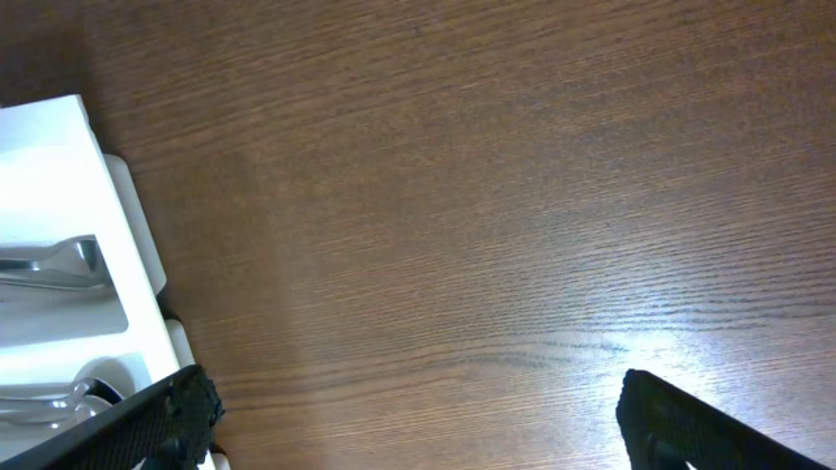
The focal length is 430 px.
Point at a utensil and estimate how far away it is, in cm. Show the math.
Pixel: (68, 266)
Endpoints: (49, 246), (56, 289)
Apparent size = √((56 - 49)² + (289 - 246)²) = 44 px
True size ≈ 2.7 cm
Depth = focal length × true size / apparent size = 430 × 2.7 / 44 = 26.4 cm
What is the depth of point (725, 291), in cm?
23.8
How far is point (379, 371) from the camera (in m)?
0.27
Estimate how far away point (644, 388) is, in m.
0.09
